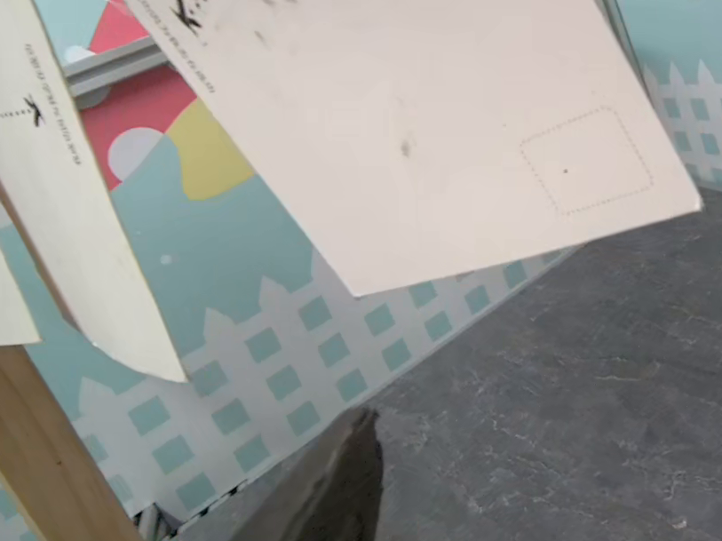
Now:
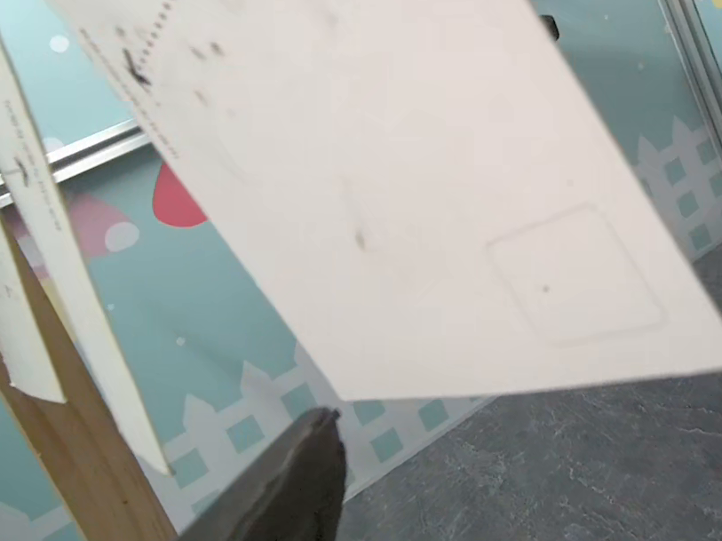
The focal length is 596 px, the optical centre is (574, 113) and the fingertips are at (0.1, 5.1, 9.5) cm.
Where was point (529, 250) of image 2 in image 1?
[555, 144]
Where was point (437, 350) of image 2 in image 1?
[463, 231]
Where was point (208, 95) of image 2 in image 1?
[268, 35]
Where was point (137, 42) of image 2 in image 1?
out of view
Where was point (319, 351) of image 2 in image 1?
[337, 254]
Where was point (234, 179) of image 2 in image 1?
[279, 106]
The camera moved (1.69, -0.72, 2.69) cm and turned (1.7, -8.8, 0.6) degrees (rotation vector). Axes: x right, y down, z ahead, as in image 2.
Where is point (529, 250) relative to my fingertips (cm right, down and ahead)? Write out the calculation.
In image 1: (555, 144)
Lens distortion: small
With the camera's turn undone = (555, 144) rotated by (-1.7, 8.8, -0.6) degrees = (647, 162)
Disparity in x = 647 - 529 = 118 px
Pixels from centre = 647 - 574 = 73 px
Depth = (focal length * move right - pixels from centre * move ahead) / disparity = (596 * 1.69 - 73 * 2.69) / 118 = (1007.24 - 196.37) / 118 = 810.87 / 118 = 6.9 cm
Right of the camera = (x - centre x) * depth / focal length = (529 - 574) * 6.9 / 596 = -0.5 cm
Down from the camera = (y - centre y) * depth / focal length = (250 - 113) * 6.9 / 596 = 1.6 cm
Offset = (right, down, depth) - fingertips = (-0.5, 1.6, 6.9) - (0.1, 5.1, 9.5) = (-0.6, -3.5, -2.6) cm
If I closed now, would that point be between the fingertips? no
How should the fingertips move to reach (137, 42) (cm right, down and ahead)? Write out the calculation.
In image 1: out of view, so can't triangulate
Estimated depth ~ 10.8 cm
Right of the camera = (x - centre x) * depth / focal length = (137 - 574) * 10.8 / 596 = -7.9 cm
Down from the camera = (y - centre y) * depth / focal length = (42 - 113) * 10.8 / 596 = -1.3 cm
Offset = (right, down, depth) - fingertips = (-7.9, -1.3, 10.8) - (0.1, 5.1, 9.5) = (-8.0, -6.4, 1.3) cm
If I closed now, would that point be between the fingertips? no
